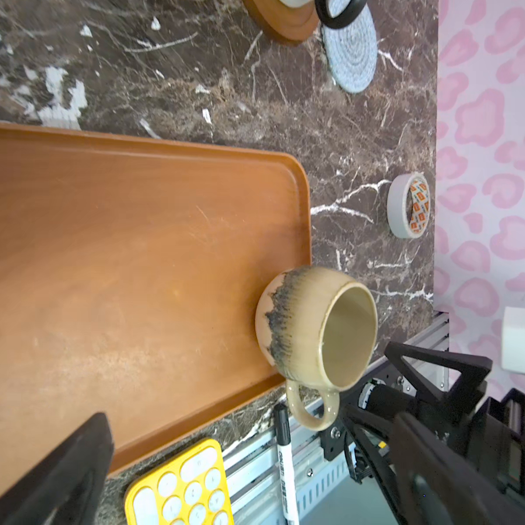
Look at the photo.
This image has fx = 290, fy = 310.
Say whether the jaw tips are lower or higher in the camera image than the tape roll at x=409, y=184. In the camera image, the jaw tips appear lower than the tape roll at x=409, y=184.
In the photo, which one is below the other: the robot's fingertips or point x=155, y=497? Point x=155, y=497 appears below the robot's fingertips in the photo.
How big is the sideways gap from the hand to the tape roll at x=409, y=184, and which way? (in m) About 0.239 m to the right, I think.
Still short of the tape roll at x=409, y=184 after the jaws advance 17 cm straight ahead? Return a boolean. true
